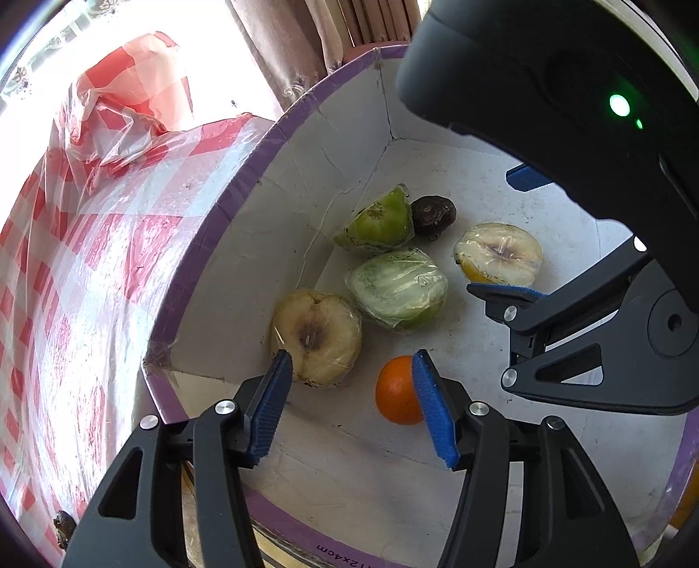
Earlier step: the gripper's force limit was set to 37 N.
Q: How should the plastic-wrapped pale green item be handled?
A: Grip it gently so that it isn't crushed and its wrap doesn't tear.
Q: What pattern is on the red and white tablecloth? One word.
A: Checkered
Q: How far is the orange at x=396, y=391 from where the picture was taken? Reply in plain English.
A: Its depth is about 0.134 m.
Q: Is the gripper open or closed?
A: The gripper is open.
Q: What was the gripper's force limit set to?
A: 37 N
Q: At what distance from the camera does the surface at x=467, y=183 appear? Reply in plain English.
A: Roughly 0.222 m from the viewpoint.
